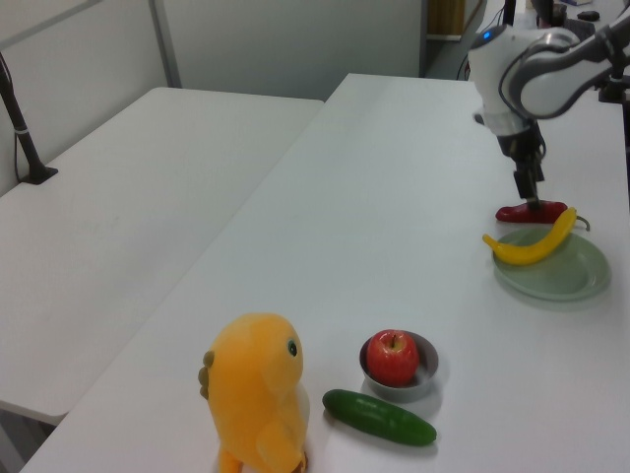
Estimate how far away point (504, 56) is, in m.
1.001
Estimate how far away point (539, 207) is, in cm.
115.2
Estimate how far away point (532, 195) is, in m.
1.114
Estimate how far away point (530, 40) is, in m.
0.987
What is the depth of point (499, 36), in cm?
99.2
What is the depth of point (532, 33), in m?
0.993
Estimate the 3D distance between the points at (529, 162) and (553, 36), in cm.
23.3
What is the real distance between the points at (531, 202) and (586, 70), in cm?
31.4
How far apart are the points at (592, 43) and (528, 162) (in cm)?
28.2
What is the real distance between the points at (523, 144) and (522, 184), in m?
0.074
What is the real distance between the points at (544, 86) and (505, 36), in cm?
13.4
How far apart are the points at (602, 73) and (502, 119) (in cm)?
20.6
